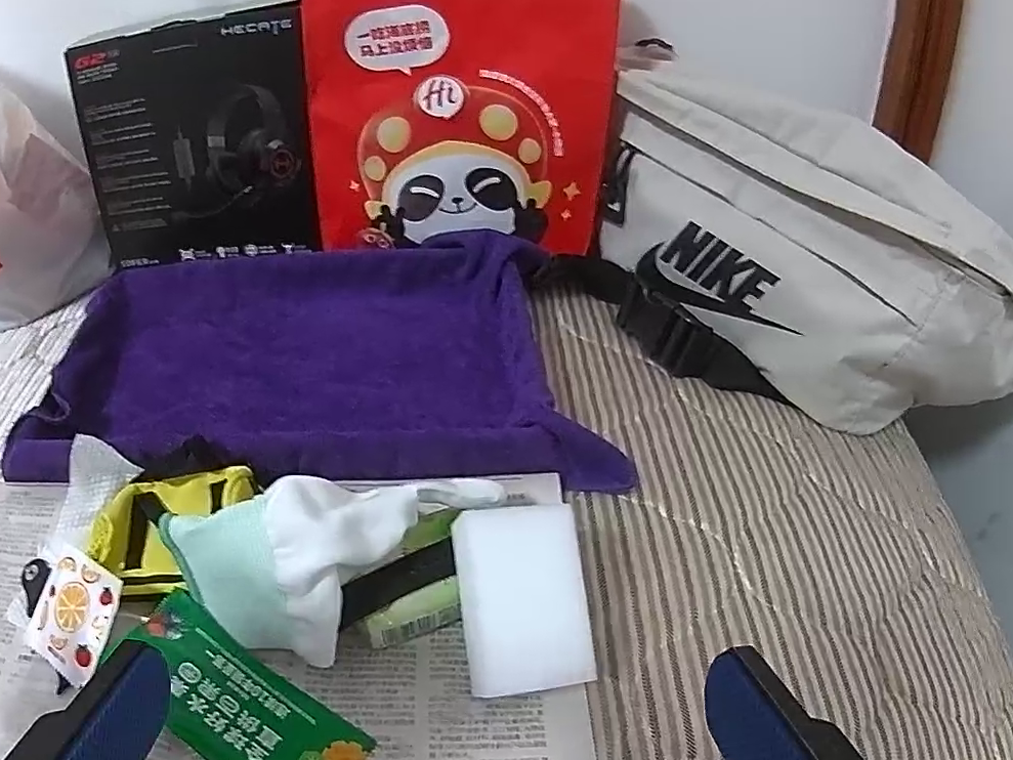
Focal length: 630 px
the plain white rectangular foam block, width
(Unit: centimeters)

5.4 centimetres

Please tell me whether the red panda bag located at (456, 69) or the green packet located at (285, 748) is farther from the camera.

the red panda bag

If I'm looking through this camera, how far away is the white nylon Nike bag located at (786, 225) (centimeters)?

35.1 centimetres

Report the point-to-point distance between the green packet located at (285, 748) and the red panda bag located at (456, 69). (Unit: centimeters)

44.5 centimetres

